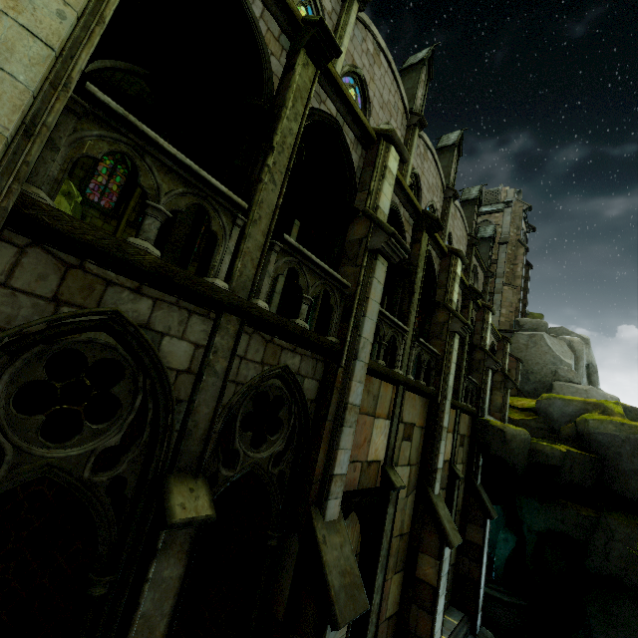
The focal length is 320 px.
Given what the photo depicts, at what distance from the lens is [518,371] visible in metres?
25.4

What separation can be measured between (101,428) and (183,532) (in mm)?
1634

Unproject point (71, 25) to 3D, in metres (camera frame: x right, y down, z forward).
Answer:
(-2.16, -2.56, 2.79)

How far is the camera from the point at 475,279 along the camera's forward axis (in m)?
28.1

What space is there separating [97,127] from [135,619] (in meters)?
5.29

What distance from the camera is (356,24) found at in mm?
12477

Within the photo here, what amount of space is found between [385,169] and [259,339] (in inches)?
210

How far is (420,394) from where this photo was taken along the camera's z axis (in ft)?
33.9

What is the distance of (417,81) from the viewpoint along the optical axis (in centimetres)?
1641

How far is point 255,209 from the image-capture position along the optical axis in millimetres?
4941

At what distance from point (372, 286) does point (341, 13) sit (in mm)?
11354

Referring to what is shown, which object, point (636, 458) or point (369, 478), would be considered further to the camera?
point (636, 458)

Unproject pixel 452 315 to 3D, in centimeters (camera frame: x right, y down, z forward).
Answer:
(479, -13, 1149)

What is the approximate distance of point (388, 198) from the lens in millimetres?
7801

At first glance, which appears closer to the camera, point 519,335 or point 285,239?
point 285,239

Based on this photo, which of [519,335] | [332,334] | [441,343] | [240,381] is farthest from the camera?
[519,335]

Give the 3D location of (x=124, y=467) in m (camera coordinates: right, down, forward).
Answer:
(-2.28, 1.73, 3.73)

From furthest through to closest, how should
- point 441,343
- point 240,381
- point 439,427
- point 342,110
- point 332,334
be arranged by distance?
point 441,343
point 439,427
point 342,110
point 332,334
point 240,381

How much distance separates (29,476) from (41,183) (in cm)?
282

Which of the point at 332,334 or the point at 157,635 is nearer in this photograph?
the point at 157,635

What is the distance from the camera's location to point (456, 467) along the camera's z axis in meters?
13.1

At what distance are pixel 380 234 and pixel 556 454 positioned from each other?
16.0 meters

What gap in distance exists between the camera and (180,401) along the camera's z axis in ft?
13.6
